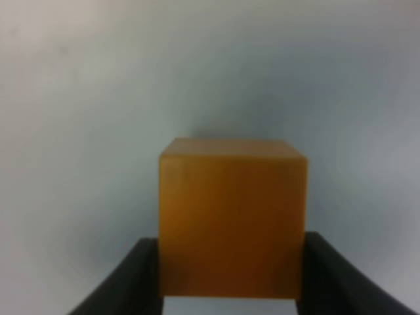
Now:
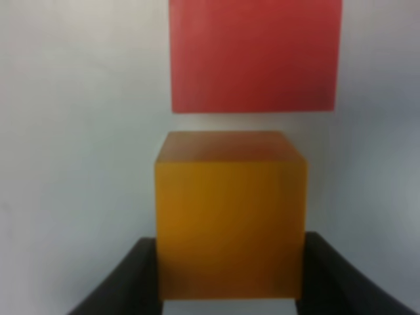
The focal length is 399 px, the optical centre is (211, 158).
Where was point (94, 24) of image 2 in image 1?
out of view
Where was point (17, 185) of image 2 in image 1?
[69, 14]
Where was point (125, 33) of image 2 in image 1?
out of view
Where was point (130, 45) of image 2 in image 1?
out of view
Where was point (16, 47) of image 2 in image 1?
out of view
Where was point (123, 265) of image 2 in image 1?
on the gripper
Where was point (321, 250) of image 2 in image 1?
on the gripper
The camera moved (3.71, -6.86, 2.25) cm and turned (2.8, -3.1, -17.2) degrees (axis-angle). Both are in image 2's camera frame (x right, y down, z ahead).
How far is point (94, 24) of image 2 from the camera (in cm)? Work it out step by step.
Same point in image 1: out of view, so can't triangulate
Depth by eye ≈ 12.3 cm
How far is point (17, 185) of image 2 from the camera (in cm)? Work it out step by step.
Same point in image 1: (69, 14)
Lens distortion: small
Corrected for the turn = (69, 14) rotated by (-2.8, 3.1, 17.2) degrees = (139, 6)
Shift in y = 6 − 185 = -179 px
Pixels from centre = 6 − 158 = -152 px
Depth = (focal length × move down − pixels from centre × move ahead) ÷ shift = (399 × (-6.86) − (-152) × 2.25) ÷ (-179) = (-2737.14 − (-342)) ÷ (-179) = -2395.14 ÷ (-179) = 13.4 cm
